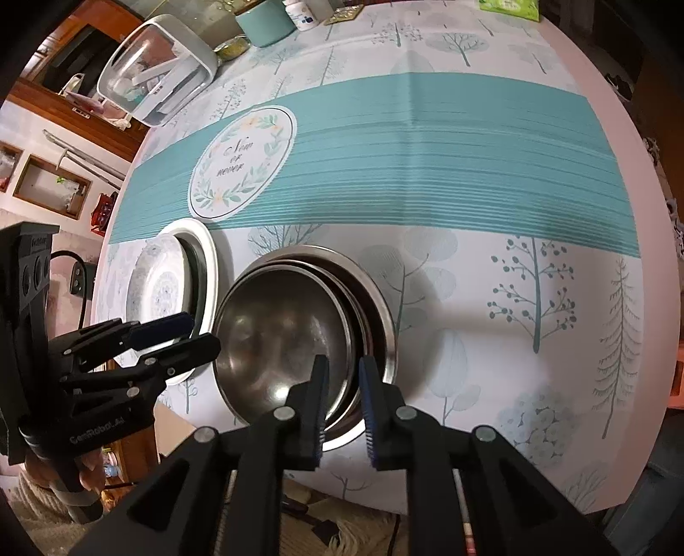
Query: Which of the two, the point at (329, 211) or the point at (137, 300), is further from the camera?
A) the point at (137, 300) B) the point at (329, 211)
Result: A)
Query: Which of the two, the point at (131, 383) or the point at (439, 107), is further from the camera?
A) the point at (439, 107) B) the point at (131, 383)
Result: A)
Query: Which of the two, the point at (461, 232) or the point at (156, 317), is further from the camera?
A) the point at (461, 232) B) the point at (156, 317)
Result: B)
